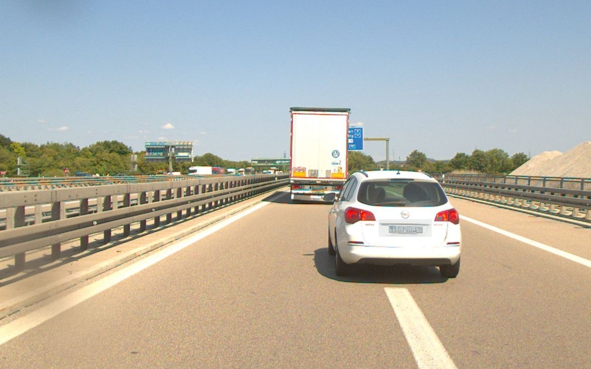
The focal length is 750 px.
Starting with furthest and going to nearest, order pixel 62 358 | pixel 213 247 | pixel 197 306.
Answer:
pixel 213 247, pixel 197 306, pixel 62 358

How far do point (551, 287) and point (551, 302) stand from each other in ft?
3.62

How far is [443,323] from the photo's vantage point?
24.9 feet

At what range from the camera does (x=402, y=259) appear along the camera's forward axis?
9.26m

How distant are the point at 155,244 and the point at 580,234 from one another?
1034 centimetres

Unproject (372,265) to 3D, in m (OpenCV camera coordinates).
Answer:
(0.96, 0.95, 9.29)

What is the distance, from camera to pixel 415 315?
796 centimetres

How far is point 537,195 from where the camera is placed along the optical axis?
92.8ft

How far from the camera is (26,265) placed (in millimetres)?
10466

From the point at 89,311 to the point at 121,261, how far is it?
3863 millimetres

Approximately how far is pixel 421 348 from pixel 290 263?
5.76m

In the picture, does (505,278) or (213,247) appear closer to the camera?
(505,278)

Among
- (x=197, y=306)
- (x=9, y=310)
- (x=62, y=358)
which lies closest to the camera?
(x=62, y=358)

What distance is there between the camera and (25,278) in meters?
9.88

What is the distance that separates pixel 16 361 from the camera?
6.06m

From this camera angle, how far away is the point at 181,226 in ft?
61.3

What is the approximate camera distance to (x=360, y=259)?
966 centimetres

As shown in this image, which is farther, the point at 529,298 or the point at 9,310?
the point at 529,298

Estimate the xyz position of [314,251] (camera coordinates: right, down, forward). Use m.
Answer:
(0.35, 1.19, 13.97)

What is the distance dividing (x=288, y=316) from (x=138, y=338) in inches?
65.8

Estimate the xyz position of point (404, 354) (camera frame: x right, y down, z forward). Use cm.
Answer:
(90, 135, 625)

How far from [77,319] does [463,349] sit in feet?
12.6
